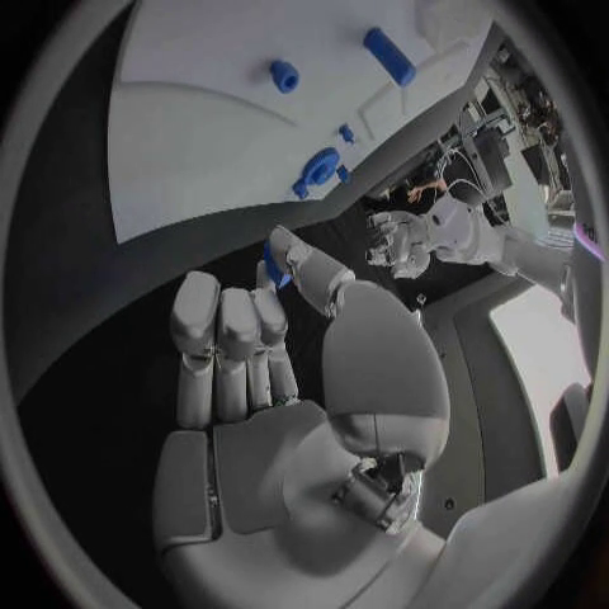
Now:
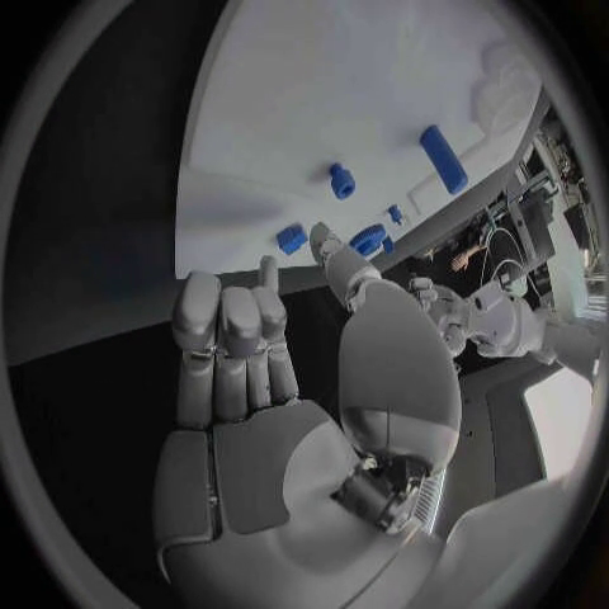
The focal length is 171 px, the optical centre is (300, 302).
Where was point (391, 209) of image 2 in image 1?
[342, 129]
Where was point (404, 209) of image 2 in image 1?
[355, 131]
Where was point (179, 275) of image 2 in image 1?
[122, 236]
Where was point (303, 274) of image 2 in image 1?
[259, 217]
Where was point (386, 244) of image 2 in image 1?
[341, 172]
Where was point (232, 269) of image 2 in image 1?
[180, 216]
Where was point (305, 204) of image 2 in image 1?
[249, 119]
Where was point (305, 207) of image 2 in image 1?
[249, 123]
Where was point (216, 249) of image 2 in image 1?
[157, 190]
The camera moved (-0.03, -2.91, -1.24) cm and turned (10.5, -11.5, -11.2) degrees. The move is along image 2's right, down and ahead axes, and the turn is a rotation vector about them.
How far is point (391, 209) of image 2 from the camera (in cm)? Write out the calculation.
In image 1: (342, 129)
Lens distortion: too large to triangulate
Depth by eye ≈ 18.6 cm
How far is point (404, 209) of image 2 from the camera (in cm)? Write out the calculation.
In image 1: (355, 131)
Lens distortion: too large to triangulate
Depth by eye ≈ 20.6 cm
